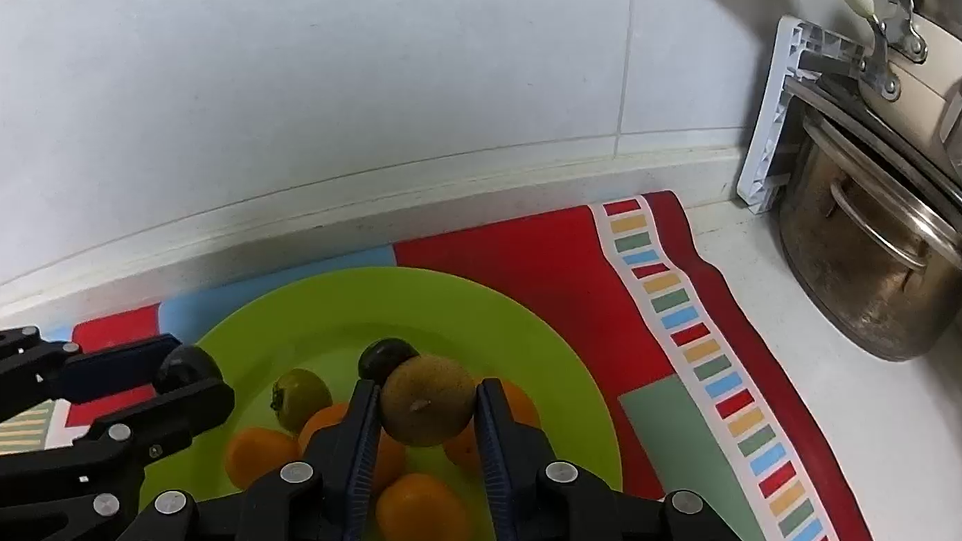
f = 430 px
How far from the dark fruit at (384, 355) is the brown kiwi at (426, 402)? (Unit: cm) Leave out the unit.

7.5

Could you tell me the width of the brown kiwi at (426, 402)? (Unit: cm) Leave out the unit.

2.5

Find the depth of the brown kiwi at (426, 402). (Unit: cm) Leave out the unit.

10.7

